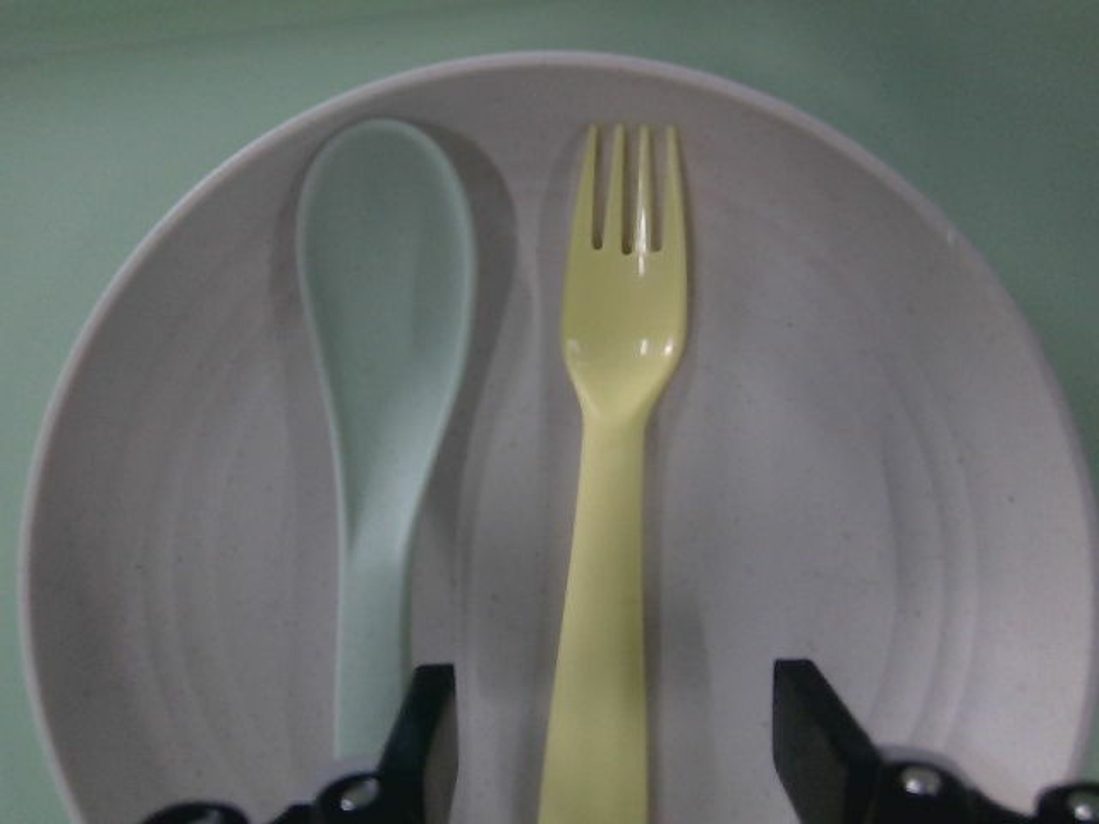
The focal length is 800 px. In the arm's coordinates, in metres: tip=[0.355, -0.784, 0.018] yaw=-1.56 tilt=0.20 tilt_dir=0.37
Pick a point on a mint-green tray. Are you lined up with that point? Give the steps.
Mint-green tray: pixel (127, 95)
Spot straight below the gripper: (612, 701)
Offset right in the image ~ -0.105 m
Offset up in the image ~ 0.133 m
Image right, in the arm's axes = (cos(yaw), sin(yaw)) = (cos(-1.56), sin(-1.56)) = (0.011, -1.000)
Image up, in the arm's axes = (-sin(yaw), cos(yaw)) = (1.000, 0.011)
Move = offset right * image right + offset up * image up = -0.105 * (0.011, -1.000) + 0.133 * (1.000, 0.011) = (0.132, 0.106) m
Goal = tip + move = (0.355, -0.784) + (0.132, 0.106) = (0.487, -0.678) m
Distance to move = sqrt(0.132**2 + 0.106**2) = 0.169 m
Lined up (within 0.02 m)? 0.169 >= 0.02, so no
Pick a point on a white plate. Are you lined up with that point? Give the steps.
White plate: pixel (871, 507)
Spot straight below the gripper: (612, 701)
Offset right in the image ~ 0.053 m
Offset up in the image ~ 0.037 m
Image right, in the arm's axes = (cos(yaw), sin(yaw)) = (cos(-1.56), sin(-1.56)) = (0.011, -1.000)
Image up, in the arm's axes = (-sin(yaw), cos(yaw)) = (1.000, 0.011)
Move = offset right * image right + offset up * image up = 0.053 * (0.011, -1.000) + 0.037 * (1.000, 0.011) = (0.038, -0.053) m
Goal = tip + move = (0.355, -0.784) + (0.038, -0.053) = (0.393, -0.837) m
Distance to move = sqrt(0.038**2 + (-0.053)**2) = 0.065 m
Lined up (within 0.02 m)? 0.065 >= 0.02, so no
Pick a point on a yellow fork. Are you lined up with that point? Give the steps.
Yellow fork: pixel (624, 318)
Spot straight below the gripper: (612, 701)
Offset right in the image ~ 0.005 m
Offset up in the image ~ 0.077 m
Image right, in the arm's axes = (cos(yaw), sin(yaw)) = (cos(-1.56), sin(-1.56)) = (0.011, -1.000)
Image up, in the arm's axes = (-sin(yaw), cos(yaw)) = (1.000, 0.011)
Move = offset right * image right + offset up * image up = 0.005 * (0.011, -1.000) + 0.077 * (1.000, 0.011) = (0.077, -0.004) m
Goal = tip + move = (0.355, -0.784) + (0.077, -0.004) = (0.432, -0.788) m
Distance to move = sqrt(0.077**2 + (-0.004)**2) = 0.077 m
Lined up (within 0.02 m)? 0.077 >= 0.02, so no
